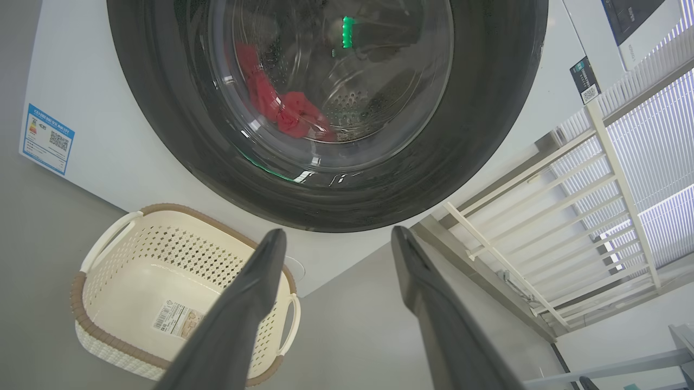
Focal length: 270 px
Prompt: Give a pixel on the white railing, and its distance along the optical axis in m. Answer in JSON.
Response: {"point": [543, 216], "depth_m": 1.54}

